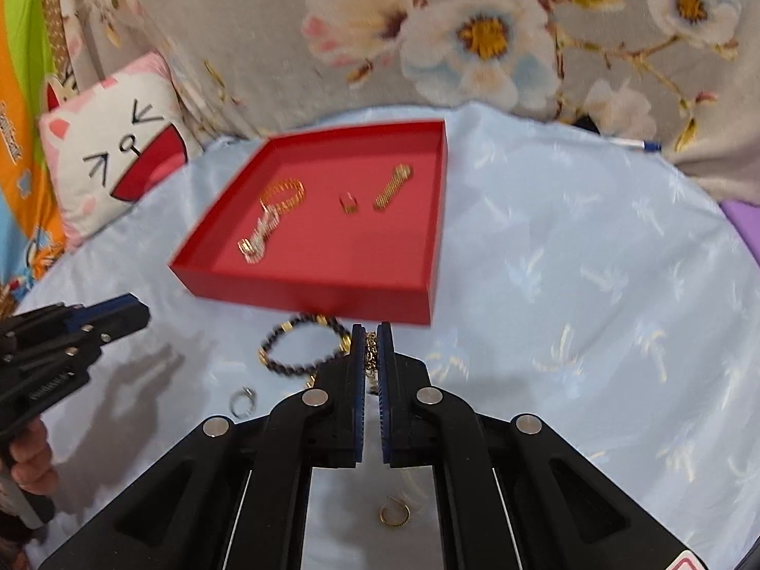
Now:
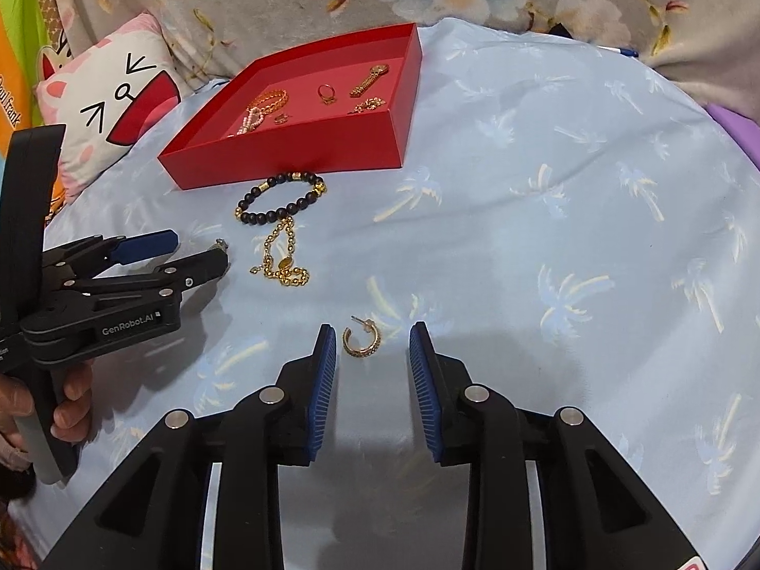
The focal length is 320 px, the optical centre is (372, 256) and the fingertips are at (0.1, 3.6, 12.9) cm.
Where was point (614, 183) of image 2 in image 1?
[629, 345]
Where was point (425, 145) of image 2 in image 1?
[454, 296]
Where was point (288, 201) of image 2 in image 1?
[315, 356]
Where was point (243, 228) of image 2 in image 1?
[268, 376]
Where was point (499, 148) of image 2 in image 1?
[526, 303]
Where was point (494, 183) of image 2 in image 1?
[519, 352]
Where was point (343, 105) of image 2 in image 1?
[366, 221]
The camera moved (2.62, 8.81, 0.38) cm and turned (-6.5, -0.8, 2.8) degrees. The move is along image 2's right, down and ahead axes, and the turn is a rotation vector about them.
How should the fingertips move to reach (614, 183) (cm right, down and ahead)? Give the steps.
Match in image 1: (629, 345)
Lens distortion: too large to triangulate
Estimated depth ≈ 17.4 cm
Right of the camera ≈ 17.1 cm
Down from the camera ≈ -5.2 cm
From the fingertips = (right, down, depth) - fingertips = (17.1, -5.2, 17.4) - (0.1, 3.6, 12.9) = (17.0, -8.8, 4.5) cm
If I closed now, would that point be between the fingertips? no
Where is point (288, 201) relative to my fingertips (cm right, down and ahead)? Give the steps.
Match in image 1: (315, 356)
Lens distortion: small
With the camera's turn undone = (315, 356) rotated by (6.5, 0.8, -2.8) degrees = (325, 320)
Disparity in y = 320 - 201 = 119 px
Pixels from centre = 320 - 256 = 64 px
Depth = (focal length * move down - pixels from centre * move ahead) / disparity = (320 * 8.81 - 64 * 0.38) / 119 = (2819.2 - 24.32) / 119 = 2794.88 / 119 = 23.5 cm
Right of the camera ≈ -6.4 cm
Down from the camera ≈ -4.2 cm
From the fingertips = (right, down, depth) - fingertips = (-6.4, -4.2, 23.5) - (0.1, 3.6, 12.9) = (-6.5, -7.8, 10.6) cm
If I closed now, would that point be between the fingertips? no
